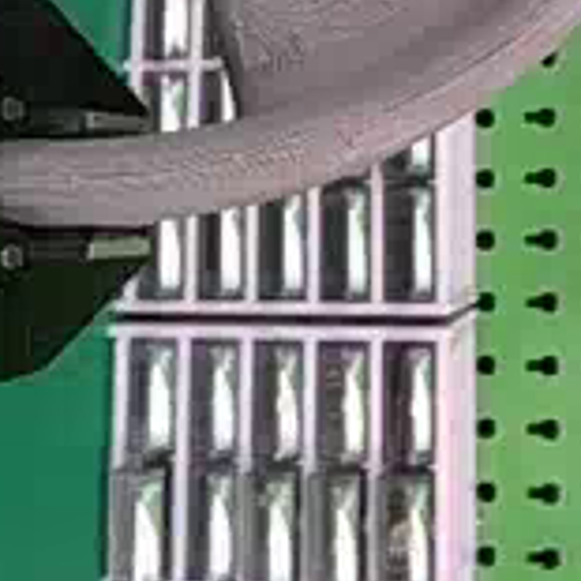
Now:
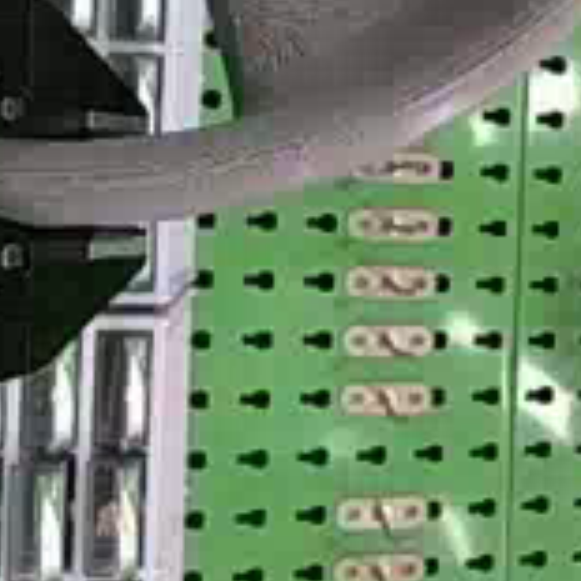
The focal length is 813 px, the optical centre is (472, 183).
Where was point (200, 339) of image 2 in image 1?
[484, 363]
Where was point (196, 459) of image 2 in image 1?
[486, 490]
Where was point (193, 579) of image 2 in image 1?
out of view
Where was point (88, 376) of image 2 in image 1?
[376, 388]
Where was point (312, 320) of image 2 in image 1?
out of view
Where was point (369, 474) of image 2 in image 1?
out of view
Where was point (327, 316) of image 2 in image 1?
out of view
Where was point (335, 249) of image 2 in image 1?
out of view
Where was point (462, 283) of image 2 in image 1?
out of view
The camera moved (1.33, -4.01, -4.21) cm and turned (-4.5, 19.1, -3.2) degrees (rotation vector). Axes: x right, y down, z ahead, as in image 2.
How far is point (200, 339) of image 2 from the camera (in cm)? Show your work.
Match in image 1: (484, 363)
Lens distortion: small
Corrected for the turn = (484, 363) rotated by (4.5, -19.1, 3.2) degrees = (197, 297)
Disparity in y = 297 - 339 = -42 px
Pixels from centre = 297 - 183 = 114 px
Depth = (focal length * move down - pixels from centre * move ahead) / disparity = (813 * (-4.01) - 114 * (-4.21)) / (-42) = (-3260.13 - (-479.94)) / (-42) = -2780.19 / (-42) = 66.2 cm
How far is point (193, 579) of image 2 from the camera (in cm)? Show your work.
Match in image 1: out of view, so can't triangulate
Depth ~ 66.1 cm
